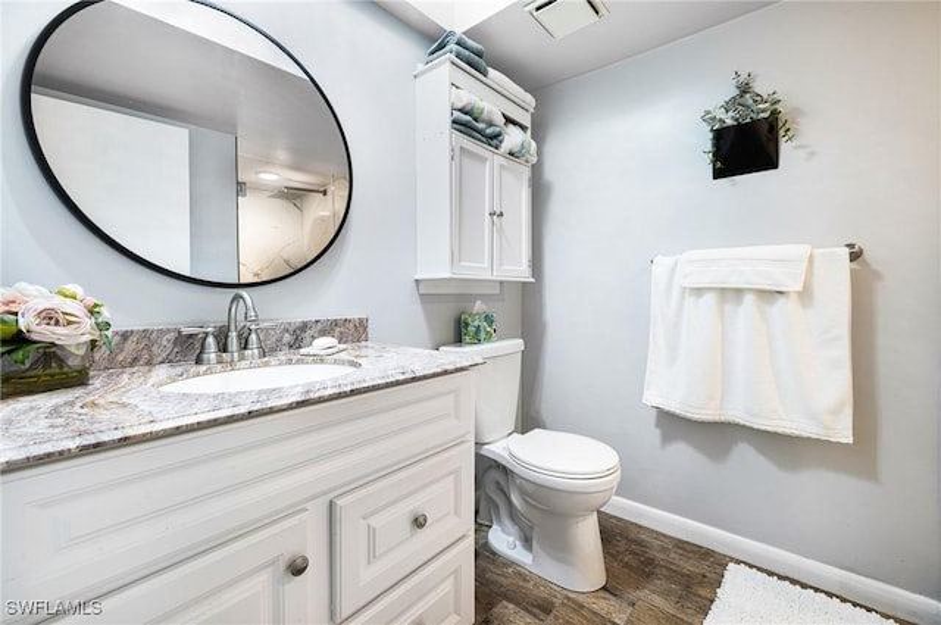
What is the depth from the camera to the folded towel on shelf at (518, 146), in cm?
177.9
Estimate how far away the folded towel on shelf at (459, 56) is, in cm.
154.0
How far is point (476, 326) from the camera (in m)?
1.788
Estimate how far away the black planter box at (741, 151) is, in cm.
151.3
